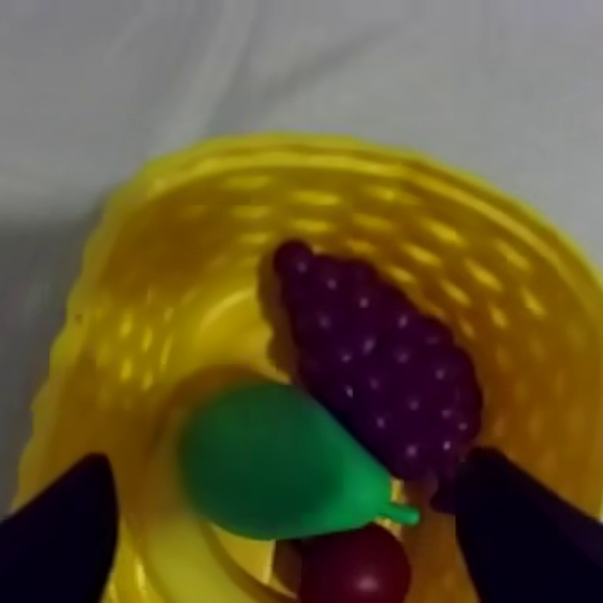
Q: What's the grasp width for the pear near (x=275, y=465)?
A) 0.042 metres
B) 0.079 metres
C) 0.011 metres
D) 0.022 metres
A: B
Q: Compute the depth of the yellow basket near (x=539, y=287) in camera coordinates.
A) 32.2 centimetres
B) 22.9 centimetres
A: B
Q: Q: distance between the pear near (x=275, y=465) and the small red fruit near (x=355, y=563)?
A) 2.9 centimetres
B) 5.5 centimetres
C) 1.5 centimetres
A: B
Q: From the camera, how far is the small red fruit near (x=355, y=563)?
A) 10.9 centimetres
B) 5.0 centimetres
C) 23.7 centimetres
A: C
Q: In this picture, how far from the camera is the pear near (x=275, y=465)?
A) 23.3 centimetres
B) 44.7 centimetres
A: A
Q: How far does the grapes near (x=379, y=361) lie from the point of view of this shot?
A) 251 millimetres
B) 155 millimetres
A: A
